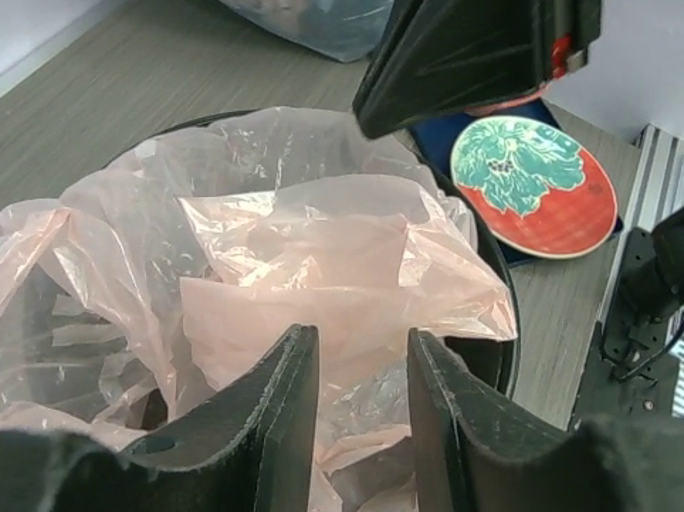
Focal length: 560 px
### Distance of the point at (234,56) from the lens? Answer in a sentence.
The point at (234,56) sits 724 mm from the camera.

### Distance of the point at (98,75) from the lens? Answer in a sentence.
The point at (98,75) sits 669 mm from the camera.

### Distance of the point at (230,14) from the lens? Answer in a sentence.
The point at (230,14) sits 761 mm from the camera.

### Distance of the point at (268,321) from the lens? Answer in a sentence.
The point at (268,321) sits 229 mm from the camera.

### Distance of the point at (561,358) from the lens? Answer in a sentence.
The point at (561,358) sits 588 mm from the camera.

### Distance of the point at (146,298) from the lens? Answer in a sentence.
The point at (146,298) sits 249 mm from the camera.

